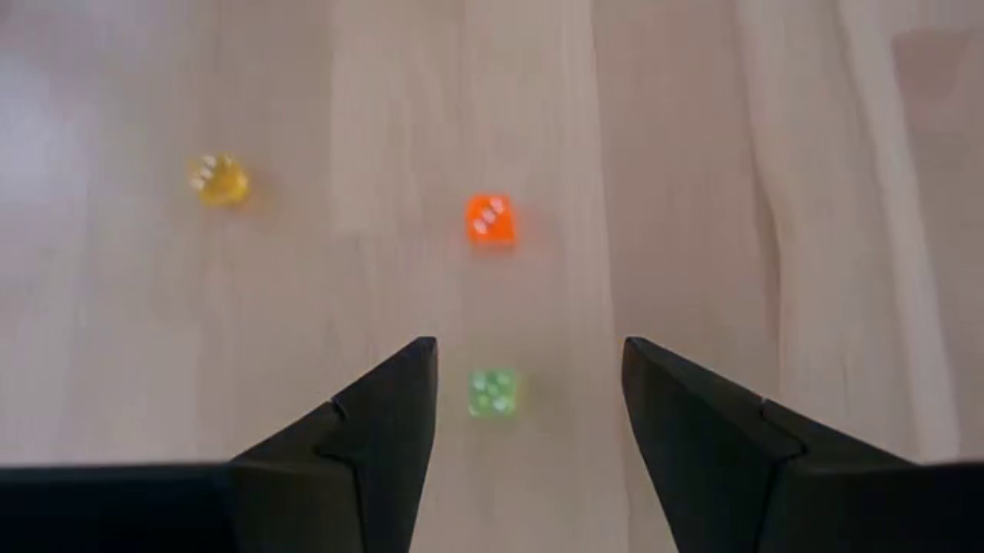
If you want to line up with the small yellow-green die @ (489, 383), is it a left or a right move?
left
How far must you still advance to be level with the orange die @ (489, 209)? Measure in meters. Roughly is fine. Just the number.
0.06
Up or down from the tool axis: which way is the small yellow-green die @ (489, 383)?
down
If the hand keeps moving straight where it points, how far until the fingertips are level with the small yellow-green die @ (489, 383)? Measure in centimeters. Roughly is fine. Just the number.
4
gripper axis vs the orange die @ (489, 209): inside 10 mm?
no
